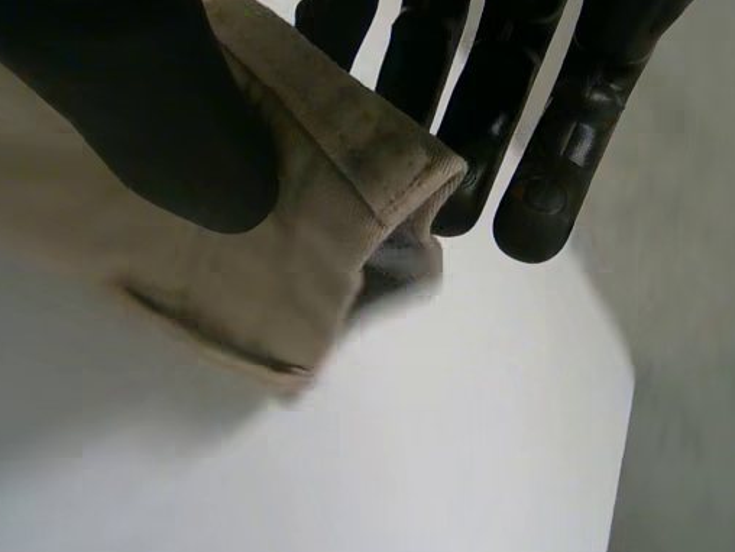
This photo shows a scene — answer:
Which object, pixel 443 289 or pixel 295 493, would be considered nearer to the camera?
pixel 295 493

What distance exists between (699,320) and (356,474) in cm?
53.6

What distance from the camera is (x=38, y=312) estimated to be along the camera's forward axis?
0.641ft

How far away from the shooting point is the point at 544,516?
16.51 inches

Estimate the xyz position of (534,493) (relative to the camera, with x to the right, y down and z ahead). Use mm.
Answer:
(119, 154, 416)

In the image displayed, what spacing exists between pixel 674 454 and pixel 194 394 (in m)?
0.692

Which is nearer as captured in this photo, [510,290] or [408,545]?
[408,545]

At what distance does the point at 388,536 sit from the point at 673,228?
0.513 meters

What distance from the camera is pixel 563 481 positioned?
460mm

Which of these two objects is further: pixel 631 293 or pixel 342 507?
pixel 631 293

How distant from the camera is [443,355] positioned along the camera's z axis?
0.385 metres

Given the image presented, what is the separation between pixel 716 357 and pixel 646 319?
3.31 inches

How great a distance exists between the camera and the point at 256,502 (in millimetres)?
239

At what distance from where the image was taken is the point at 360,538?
10.94 inches

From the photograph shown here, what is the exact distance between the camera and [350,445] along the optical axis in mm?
291

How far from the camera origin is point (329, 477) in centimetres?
27.4

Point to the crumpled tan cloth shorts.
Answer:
(317, 177)

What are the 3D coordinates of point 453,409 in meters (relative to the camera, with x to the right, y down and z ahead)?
(0.055, 0.085, 0.373)
